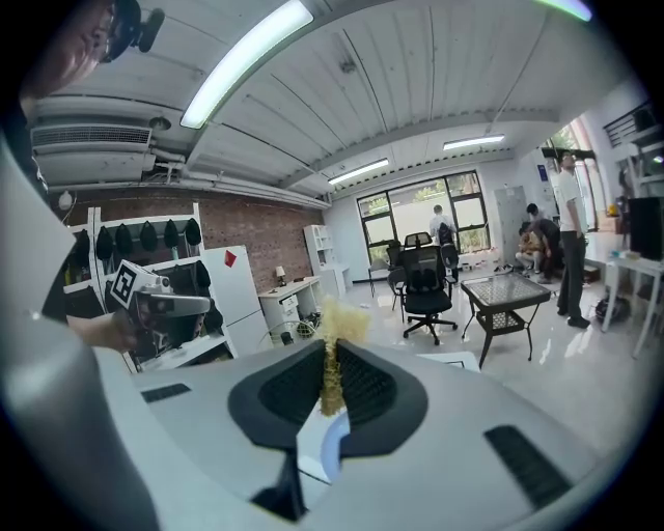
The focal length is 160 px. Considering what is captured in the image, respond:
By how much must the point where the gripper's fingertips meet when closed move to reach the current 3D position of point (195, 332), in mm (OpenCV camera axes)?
(-244, 78, 115)

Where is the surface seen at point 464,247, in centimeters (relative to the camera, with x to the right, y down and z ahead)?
(358.0, -39.6, 342.2)

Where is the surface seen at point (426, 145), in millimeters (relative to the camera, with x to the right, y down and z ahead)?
(1983, -2400, 2466)

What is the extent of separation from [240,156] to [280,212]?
1.48 metres

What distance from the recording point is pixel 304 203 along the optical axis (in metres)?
3.72

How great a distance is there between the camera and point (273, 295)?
2.36 meters

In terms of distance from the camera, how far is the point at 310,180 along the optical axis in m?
3.32

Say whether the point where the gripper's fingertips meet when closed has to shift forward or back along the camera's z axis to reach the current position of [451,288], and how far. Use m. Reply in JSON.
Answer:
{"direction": "forward", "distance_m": 1.364}

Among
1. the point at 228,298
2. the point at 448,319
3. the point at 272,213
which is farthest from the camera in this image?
the point at 272,213

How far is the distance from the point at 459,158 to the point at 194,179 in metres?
5.42

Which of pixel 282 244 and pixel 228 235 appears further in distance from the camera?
pixel 282 244

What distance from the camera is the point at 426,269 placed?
1792mm

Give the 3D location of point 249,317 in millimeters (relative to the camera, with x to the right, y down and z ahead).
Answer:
(-981, 676, 1708)

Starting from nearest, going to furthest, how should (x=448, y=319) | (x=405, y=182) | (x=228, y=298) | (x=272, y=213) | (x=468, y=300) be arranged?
(x=228, y=298)
(x=448, y=319)
(x=468, y=300)
(x=272, y=213)
(x=405, y=182)

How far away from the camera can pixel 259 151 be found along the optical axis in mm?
1948

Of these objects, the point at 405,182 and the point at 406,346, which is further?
the point at 405,182

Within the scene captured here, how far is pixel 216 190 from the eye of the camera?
185.2 cm

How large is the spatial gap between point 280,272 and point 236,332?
1.53m

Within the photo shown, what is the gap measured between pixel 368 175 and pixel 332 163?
168.4cm

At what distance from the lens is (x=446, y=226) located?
100.07 inches

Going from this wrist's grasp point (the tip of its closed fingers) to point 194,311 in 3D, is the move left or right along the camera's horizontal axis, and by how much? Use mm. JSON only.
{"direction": "left", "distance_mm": 202}

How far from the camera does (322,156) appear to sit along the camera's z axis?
8.162ft

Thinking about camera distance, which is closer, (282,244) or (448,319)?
(448,319)

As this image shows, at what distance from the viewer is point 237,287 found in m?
1.63

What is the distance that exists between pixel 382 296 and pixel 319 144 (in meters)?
3.11

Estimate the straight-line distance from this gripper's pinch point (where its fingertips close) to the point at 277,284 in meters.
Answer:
3.04

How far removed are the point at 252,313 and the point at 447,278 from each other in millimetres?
2310
